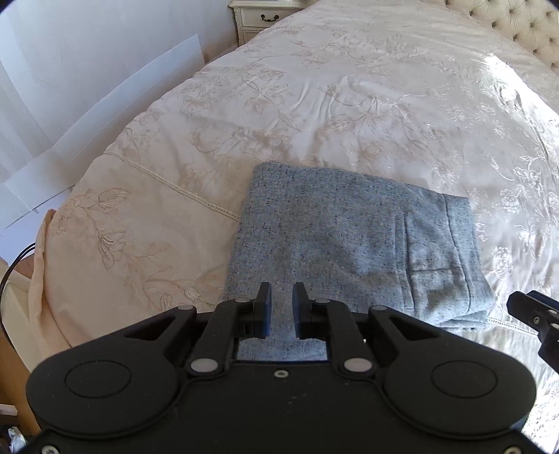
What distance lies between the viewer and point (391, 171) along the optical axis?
1.131 feet

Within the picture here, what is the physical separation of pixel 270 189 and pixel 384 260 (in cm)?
14.7

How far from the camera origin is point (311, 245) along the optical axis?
0.257m

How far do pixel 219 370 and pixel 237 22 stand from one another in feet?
6.352

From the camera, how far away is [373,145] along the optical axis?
384 millimetres

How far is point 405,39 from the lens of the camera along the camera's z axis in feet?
2.162

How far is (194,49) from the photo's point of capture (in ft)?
3.851

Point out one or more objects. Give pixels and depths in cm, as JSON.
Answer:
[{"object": "grey speckled pants", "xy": [349, 244], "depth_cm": 25.4}, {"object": "bed", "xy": [367, 104], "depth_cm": 44.2}]

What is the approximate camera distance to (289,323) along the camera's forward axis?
0.213 metres

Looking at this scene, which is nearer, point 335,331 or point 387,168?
point 335,331

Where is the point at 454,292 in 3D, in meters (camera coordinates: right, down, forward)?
(0.170, 0.060, 0.216)

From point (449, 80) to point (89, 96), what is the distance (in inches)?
52.69

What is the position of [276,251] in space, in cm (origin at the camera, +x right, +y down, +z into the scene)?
(-0.7, 1.8, 25.7)

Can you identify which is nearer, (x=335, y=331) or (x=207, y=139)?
(x=335, y=331)

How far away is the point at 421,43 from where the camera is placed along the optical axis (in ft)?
2.168

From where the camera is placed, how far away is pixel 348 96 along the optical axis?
453 mm

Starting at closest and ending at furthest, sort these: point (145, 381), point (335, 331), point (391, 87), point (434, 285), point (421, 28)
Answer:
point (145, 381) → point (335, 331) → point (434, 285) → point (391, 87) → point (421, 28)

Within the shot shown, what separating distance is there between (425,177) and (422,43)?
74.0 centimetres
